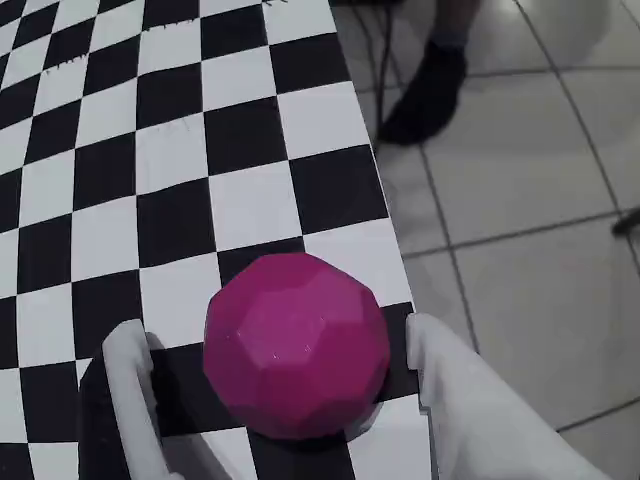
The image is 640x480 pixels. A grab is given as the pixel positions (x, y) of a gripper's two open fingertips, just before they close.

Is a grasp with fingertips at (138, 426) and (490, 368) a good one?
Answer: Yes

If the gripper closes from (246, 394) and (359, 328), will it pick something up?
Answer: No

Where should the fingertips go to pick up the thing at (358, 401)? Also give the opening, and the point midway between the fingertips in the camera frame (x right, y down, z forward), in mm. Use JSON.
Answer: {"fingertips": [[188, 429], [418, 289]], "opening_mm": 55, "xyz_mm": [-11, 25, 105]}

